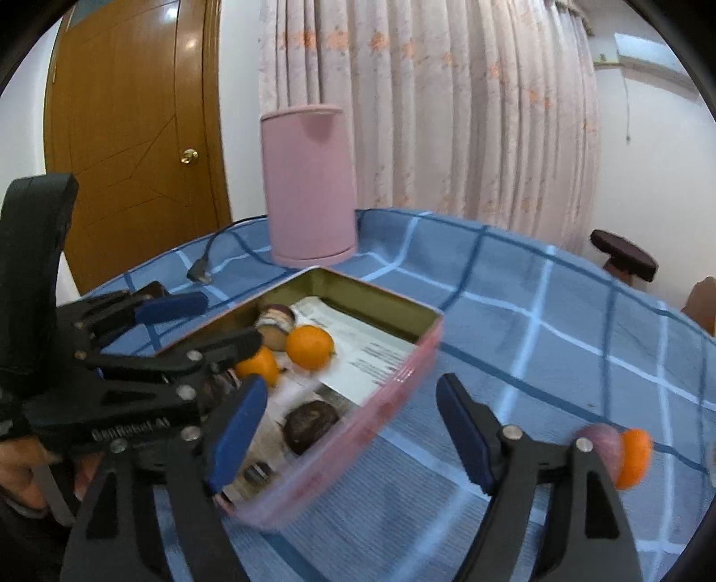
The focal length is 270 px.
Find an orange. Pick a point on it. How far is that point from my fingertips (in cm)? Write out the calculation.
Where the fingertips would meet: at (351, 382), depth ≈ 12.9 cm
Orange: at (309, 344), depth ≈ 20.6 cm
Forward = object depth - fingertip depth = 20.6 - 12.9 = 7.7 cm
Right of the fingertips ≈ -3.2 cm
Down from the fingertips ≈ -0.8 cm
Straight-line distance = √(forward² + right² + down²) = √(7.7² + (-3.2)² + (-0.8)²) = 8.4 cm
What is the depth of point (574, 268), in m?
0.265
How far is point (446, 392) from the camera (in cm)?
9.9
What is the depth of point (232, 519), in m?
0.116
